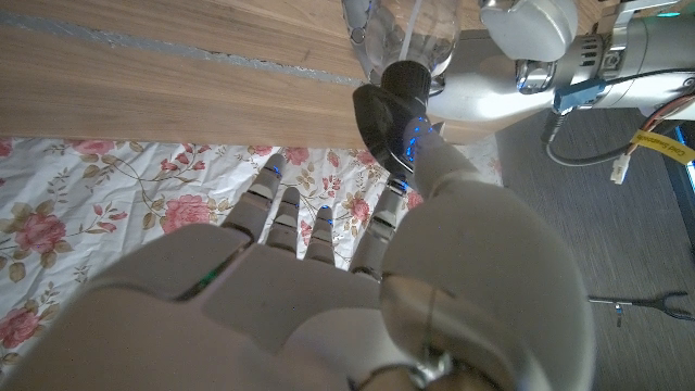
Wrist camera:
> Range to the surface at (101,153)? A rough figure will do. Say it as you would aloud.
seventeen inches
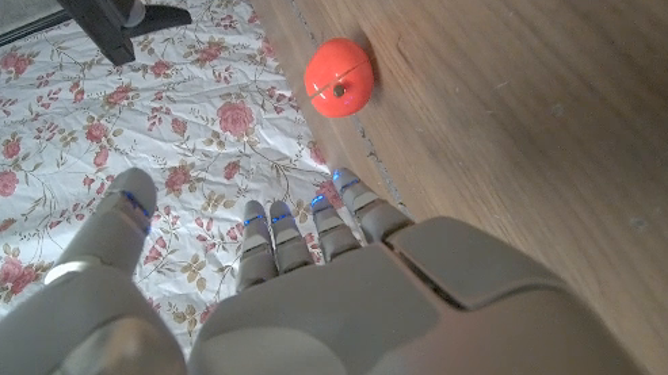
> Range to the surface at (466,179)? A rough figure will do. Say it as you would aloud.
eight inches
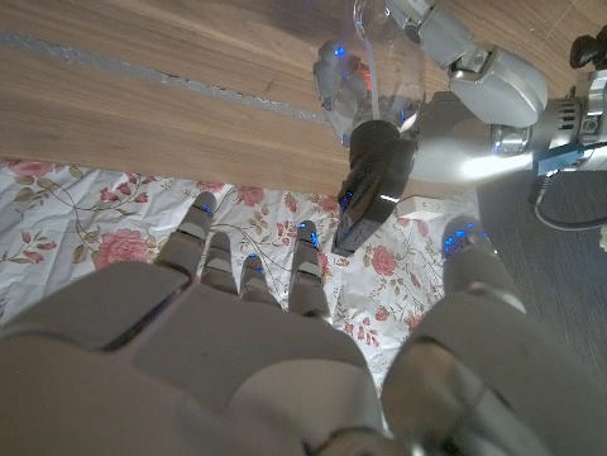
> Range to the surface at (38,101)? A rough figure will do. Say it as you would aloud.
fourteen inches
